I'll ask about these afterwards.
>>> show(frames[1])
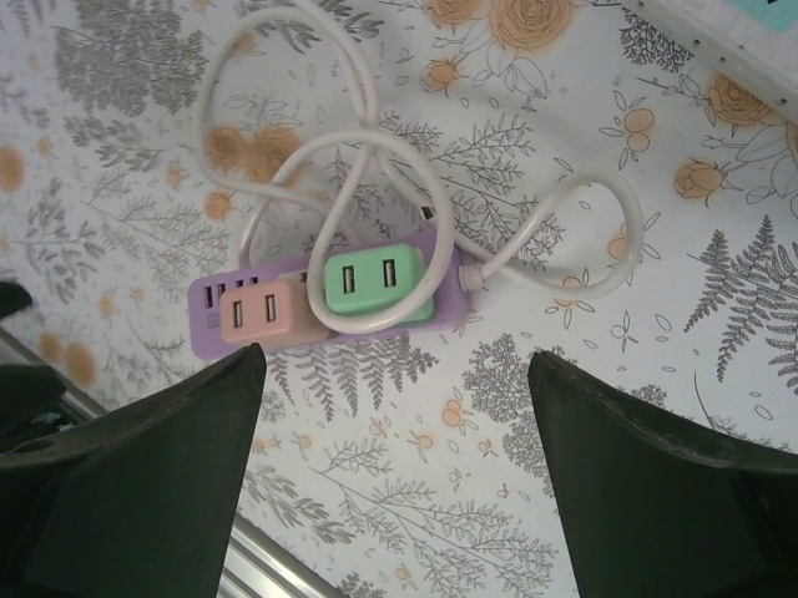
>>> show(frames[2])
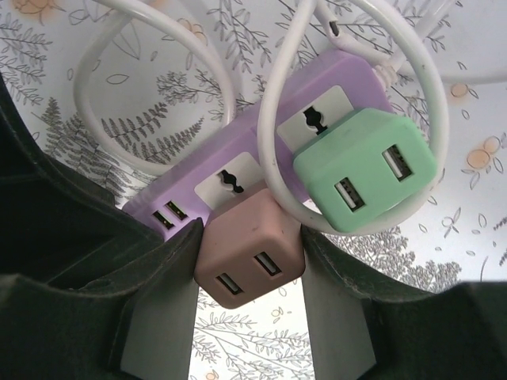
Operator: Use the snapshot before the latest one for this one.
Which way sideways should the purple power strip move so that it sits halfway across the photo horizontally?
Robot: right
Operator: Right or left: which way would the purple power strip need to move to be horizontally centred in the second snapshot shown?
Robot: left
